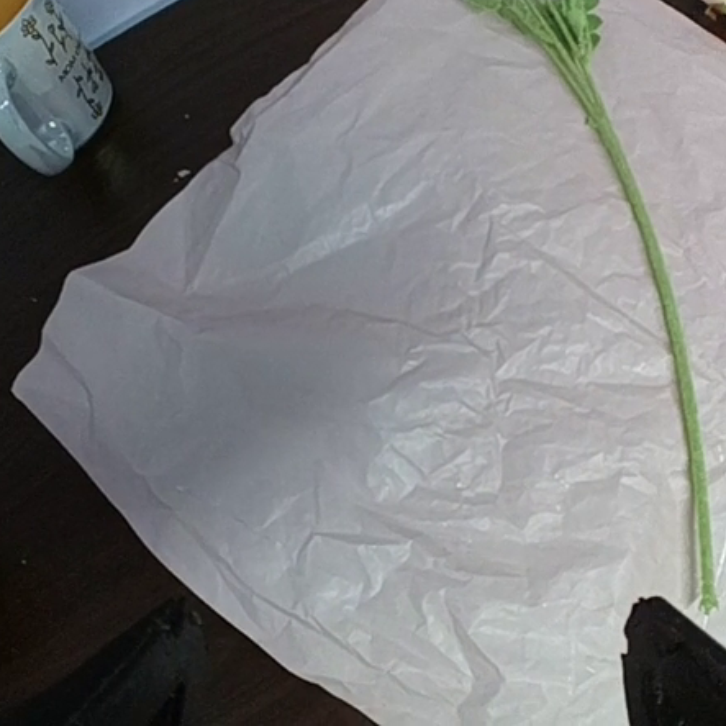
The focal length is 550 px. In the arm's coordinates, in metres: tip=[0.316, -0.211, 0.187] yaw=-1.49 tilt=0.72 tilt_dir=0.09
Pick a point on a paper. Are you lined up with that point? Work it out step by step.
Paper: at (367, 389)
Going straight down, the gripper lands at: (416, 560)
Gap right in the picture ≈ -0.024 m
Gap up in the picture ≈ 0.084 m
Picture right, in the arm's axes = (cos(yaw), sin(yaw)) = (cos(-1.49), sin(-1.49)) = (0.081, -0.997)
Picture up, in the arm's axes = (-sin(yaw), cos(yaw)) = (0.997, 0.081)
Move = gap right × picture right + gap up × picture up = -0.024 × (0.081, -0.997) + 0.084 × (0.997, 0.081) = (0.082, 0.031) m
Goal = tip + move = (0.316, -0.211) + (0.082, 0.031) = (0.398, -0.180) m
Distance to move = √(0.082² + 0.031²) = 0.088 m
Lined up (within 0.02 m)? 0.088 ≥ 0.02, so no
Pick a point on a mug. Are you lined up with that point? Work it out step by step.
Mug: at (7, 46)
Going straight down, the gripper lands at: (416, 560)
Gap right in the picture ≈ -0.228 m
Gap up in the picture ≈ 0.250 m
Picture right, in the arm's axes = (cos(yaw), sin(yaw)) = (cos(-1.49), sin(-1.49)) = (0.081, -0.997)
Picture up, in the arm's axes = (-sin(yaw), cos(yaw)) = (0.997, 0.081)
Move = gap right × picture right + gap up × picture up = -0.228 × (0.081, -0.997) + 0.250 × (0.997, 0.081) = (0.231, 0.248) m
Goal = tip + move = (0.316, -0.211) + (0.231, 0.248) = (0.547, 0.037) m
Distance to move = √(0.231² + 0.248²) = 0.339 m
Lined up (within 0.02 m)? 0.339 ≥ 0.02, so no
